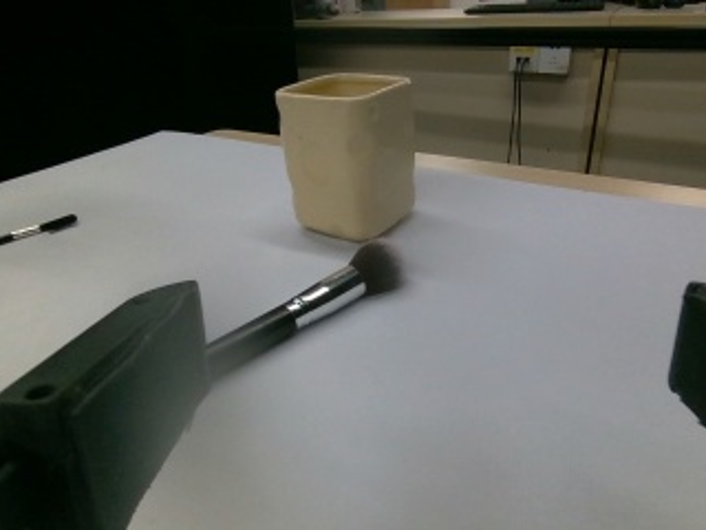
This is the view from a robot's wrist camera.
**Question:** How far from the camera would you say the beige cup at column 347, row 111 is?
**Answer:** 30.9 cm.

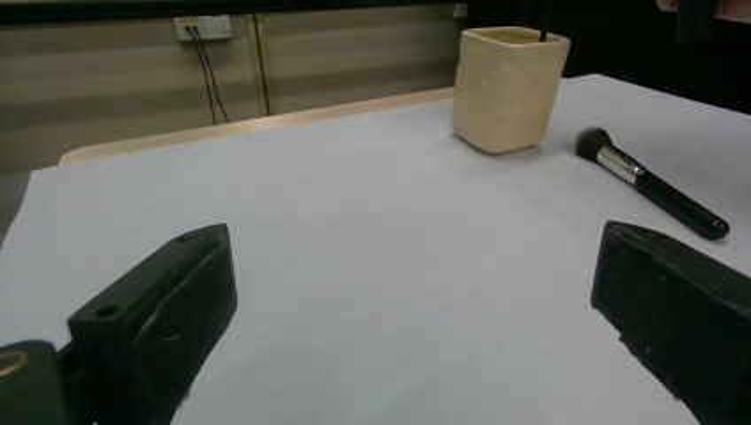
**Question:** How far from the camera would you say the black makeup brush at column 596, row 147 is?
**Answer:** 37.7 cm.

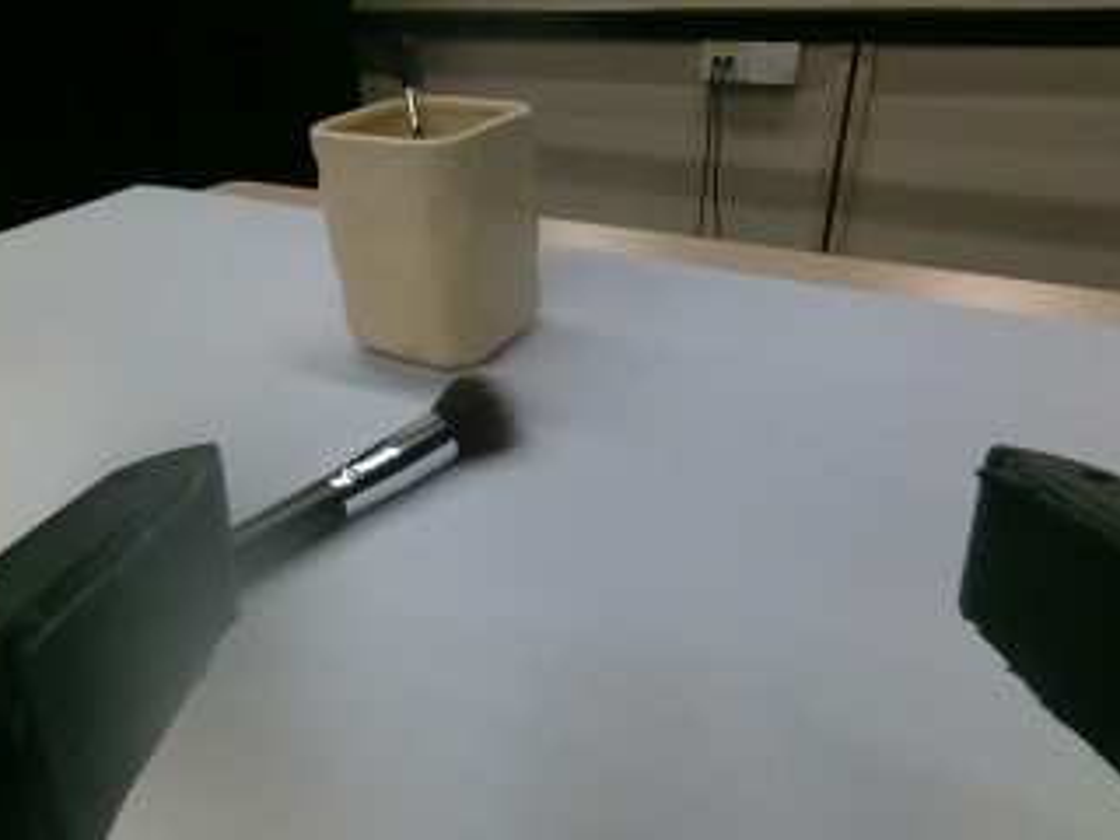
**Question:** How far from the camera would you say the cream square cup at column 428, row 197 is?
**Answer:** 30.9 cm.

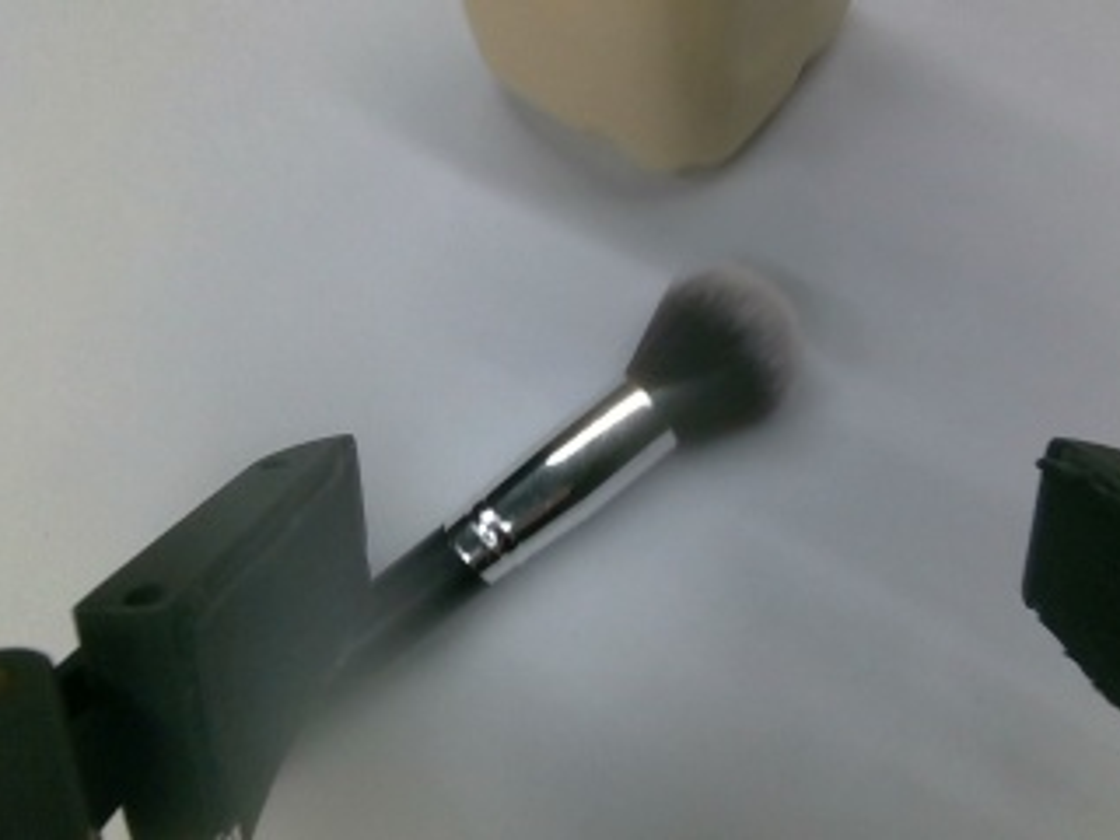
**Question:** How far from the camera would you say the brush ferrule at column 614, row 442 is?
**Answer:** 16.1 cm.

